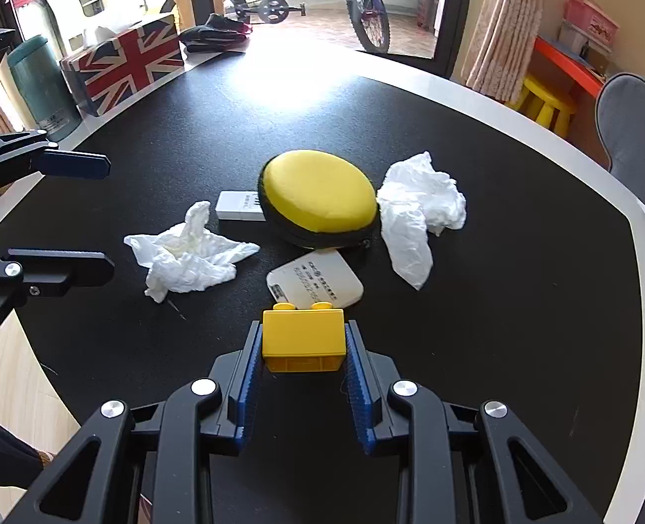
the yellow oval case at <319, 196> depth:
0.170 m
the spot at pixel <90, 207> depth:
0.211 m
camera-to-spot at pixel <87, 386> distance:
0.136 m
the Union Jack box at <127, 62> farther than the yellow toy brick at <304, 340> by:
0.175 m
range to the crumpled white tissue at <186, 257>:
0.159 m
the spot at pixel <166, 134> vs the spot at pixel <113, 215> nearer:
the spot at pixel <113, 215>
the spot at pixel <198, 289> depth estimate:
0.162 m
